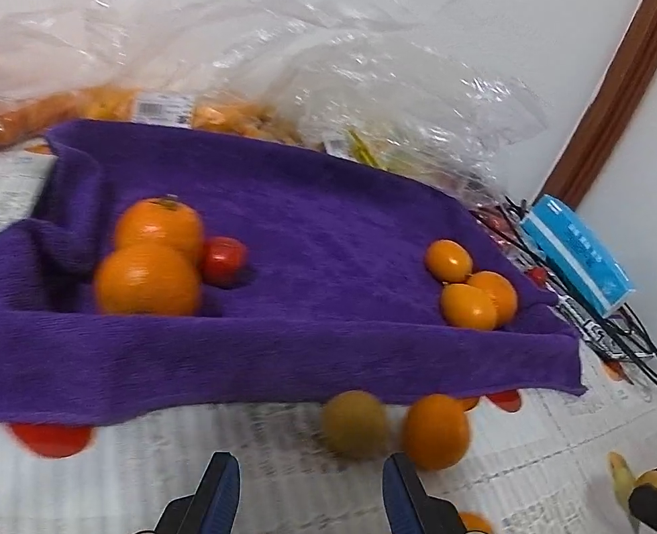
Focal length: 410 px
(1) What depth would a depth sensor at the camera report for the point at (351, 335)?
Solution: That's 16.4 cm.
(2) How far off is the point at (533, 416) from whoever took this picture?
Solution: Its depth is about 23.0 cm.
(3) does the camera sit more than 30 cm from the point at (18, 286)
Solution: no
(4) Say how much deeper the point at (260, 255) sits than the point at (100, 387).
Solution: Roughly 12.3 cm farther from the camera.
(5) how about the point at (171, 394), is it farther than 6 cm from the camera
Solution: yes
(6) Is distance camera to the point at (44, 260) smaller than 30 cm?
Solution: yes
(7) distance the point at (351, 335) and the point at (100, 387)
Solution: Looks like 9.8 cm.
